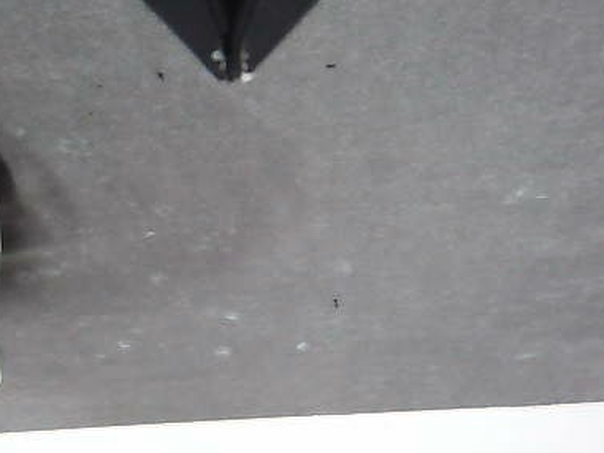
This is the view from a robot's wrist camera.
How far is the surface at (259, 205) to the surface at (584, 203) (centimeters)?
17.7

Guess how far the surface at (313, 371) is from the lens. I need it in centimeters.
63.3

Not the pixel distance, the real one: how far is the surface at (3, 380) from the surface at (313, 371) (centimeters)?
27.0

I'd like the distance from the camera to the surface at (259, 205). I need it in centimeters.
39.4

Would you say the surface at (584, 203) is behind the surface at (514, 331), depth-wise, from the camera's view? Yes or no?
No.

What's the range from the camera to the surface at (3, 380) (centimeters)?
61.6

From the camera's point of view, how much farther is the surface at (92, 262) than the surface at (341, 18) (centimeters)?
16.0

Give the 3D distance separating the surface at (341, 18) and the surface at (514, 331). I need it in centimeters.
36.6

